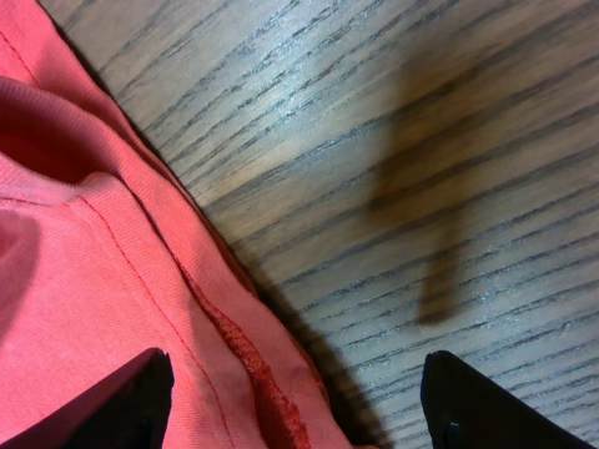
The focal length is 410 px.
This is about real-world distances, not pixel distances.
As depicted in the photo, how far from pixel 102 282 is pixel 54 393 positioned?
2.11 inches

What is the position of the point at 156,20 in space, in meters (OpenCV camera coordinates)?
(-0.033, -0.047, 0.092)

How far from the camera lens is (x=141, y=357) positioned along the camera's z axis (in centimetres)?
8.4

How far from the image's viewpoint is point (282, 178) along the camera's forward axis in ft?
0.329

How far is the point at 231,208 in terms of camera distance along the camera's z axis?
0.105m

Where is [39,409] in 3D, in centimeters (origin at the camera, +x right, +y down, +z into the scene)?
(-9.1, 6.5, 14.0)

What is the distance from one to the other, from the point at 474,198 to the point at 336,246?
35 mm

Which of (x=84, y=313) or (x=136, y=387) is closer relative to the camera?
(x=136, y=387)

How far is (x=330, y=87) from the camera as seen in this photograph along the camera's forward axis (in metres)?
0.091

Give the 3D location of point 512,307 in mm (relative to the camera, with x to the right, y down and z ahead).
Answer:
(53, 21, 102)

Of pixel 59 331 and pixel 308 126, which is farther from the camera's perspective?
pixel 59 331

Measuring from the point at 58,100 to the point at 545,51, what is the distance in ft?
0.354

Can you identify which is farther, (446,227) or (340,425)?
(340,425)

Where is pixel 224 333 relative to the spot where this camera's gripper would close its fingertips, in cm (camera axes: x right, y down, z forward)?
(-2.0, -0.4, 1.9)

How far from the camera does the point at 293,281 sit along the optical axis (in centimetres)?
11.0

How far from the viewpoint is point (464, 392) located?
7.3 centimetres

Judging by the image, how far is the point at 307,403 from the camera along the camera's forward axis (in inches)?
4.49

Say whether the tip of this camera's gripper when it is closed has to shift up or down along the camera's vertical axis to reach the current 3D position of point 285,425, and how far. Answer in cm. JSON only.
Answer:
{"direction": "down", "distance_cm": 2.5}

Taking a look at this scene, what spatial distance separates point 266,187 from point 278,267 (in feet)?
0.073

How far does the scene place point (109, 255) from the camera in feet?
0.363

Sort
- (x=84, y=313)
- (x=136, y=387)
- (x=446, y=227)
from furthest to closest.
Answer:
1. (x=84, y=313)
2. (x=446, y=227)
3. (x=136, y=387)

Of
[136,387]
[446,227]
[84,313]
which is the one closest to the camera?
[136,387]

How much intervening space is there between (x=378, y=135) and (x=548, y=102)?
0.116 feet

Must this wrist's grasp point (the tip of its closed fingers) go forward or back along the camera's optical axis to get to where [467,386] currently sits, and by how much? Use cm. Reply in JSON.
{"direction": "back", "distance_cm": 2.2}

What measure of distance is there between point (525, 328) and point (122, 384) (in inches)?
3.72

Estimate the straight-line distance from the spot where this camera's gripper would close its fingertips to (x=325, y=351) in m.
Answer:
0.023

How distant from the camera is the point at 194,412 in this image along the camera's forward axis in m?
0.124
